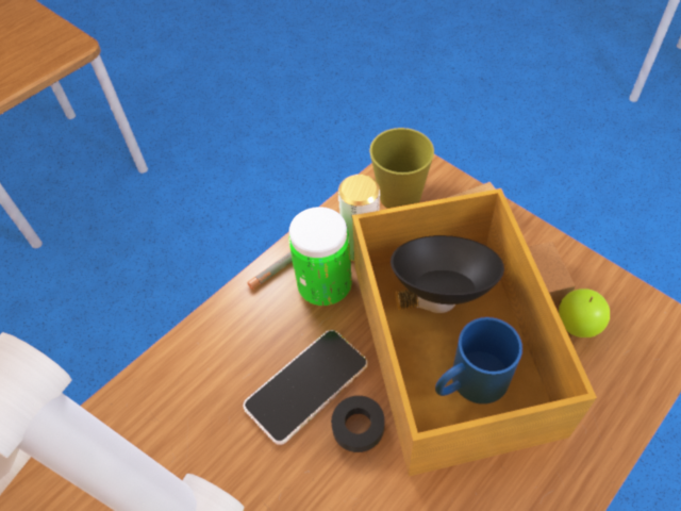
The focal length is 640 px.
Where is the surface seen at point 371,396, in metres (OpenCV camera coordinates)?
(0.040, 0.176, 0.804)

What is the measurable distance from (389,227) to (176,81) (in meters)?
1.703

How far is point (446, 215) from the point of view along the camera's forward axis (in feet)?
2.783

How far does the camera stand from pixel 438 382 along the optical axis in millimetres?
740

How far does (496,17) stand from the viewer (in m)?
2.463

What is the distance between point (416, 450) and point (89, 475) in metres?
0.333

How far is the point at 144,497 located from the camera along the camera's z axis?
494 millimetres

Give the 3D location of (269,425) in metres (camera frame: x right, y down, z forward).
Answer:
(-0.084, 0.204, 0.781)

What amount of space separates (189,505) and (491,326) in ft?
1.333

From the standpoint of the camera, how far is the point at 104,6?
2.590 m

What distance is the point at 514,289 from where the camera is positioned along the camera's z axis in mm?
837

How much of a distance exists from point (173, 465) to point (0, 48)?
1.388 metres

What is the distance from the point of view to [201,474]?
76.0 centimetres

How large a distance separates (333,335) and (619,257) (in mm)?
1246

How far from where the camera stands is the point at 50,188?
6.694 feet

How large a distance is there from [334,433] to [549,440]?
10.04 inches

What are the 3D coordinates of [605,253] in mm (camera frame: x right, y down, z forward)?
(761, -5, 1801)

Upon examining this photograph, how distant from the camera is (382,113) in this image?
217.7 centimetres
